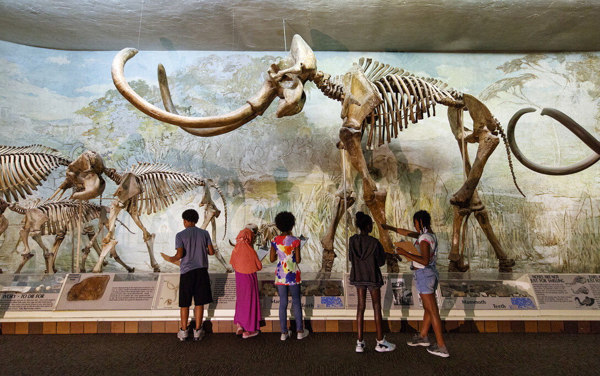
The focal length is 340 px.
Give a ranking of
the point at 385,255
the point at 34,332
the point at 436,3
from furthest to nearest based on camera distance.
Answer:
the point at 436,3
the point at 34,332
the point at 385,255

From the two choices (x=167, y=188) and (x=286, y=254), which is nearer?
(x=286, y=254)

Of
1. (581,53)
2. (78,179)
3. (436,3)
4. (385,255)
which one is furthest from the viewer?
(581,53)

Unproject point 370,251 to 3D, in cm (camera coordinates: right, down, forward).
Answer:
(65, 59, 320)

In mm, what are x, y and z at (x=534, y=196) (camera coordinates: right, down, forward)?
(4660, 175, 6844)

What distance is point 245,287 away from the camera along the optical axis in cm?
363

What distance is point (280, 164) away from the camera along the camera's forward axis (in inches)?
277

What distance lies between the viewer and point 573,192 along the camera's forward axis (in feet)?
22.5

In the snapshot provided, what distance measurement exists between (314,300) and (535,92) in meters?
6.58

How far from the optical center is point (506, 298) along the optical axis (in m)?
3.84

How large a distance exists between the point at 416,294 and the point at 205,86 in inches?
236

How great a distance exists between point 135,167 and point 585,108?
8.84 m

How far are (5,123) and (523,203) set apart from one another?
1087 cm

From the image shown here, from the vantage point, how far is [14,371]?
285 cm

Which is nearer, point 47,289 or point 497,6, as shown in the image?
point 47,289

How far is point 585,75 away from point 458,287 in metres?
6.28

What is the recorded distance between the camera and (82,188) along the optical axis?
512cm

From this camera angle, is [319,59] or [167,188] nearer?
[167,188]

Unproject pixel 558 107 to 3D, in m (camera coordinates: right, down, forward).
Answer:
(5.32, -1.66, 7.07)

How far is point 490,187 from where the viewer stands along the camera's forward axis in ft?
22.7

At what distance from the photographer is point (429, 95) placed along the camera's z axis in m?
4.65

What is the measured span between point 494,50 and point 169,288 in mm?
7644

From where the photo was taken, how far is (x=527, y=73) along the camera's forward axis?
7.18m
